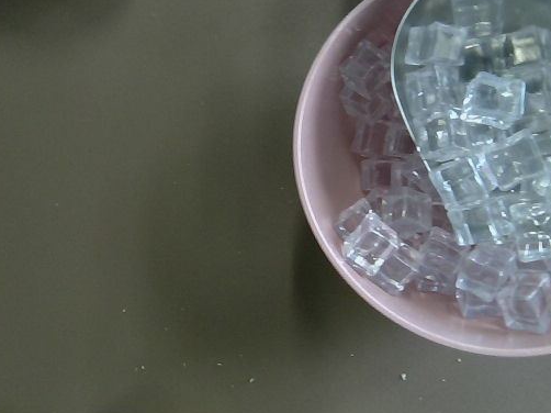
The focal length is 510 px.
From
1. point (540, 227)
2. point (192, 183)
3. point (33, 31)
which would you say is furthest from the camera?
point (33, 31)

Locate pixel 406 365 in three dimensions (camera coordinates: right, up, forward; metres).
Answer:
(0.086, -0.103, 0.333)

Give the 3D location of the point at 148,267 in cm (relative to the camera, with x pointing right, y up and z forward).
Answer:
(-8.8, -4.2, 35.5)

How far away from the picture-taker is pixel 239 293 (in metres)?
0.35

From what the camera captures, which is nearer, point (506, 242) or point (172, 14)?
point (506, 242)

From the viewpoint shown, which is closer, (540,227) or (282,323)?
(540,227)

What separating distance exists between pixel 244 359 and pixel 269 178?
12.3cm

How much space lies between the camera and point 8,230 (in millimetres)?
367

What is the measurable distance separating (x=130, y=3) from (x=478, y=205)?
288 mm

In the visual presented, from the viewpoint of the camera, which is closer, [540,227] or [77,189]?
[540,227]

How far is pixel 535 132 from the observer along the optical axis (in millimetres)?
255

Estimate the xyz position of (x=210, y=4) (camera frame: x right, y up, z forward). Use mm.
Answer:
(-48, 149, 373)

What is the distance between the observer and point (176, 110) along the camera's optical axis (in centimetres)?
36.6

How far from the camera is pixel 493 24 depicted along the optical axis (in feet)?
0.86

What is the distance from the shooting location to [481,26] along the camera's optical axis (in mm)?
262

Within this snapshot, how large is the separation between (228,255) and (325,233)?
0.369ft

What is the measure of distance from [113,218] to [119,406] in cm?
12.7

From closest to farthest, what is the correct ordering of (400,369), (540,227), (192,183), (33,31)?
(540,227) → (400,369) → (192,183) → (33,31)

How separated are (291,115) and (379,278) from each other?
0.14m

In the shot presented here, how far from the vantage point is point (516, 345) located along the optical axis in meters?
0.24

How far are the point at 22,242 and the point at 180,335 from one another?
13.2 centimetres

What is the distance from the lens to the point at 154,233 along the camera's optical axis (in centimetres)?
35.8

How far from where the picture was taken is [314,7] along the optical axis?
366 mm
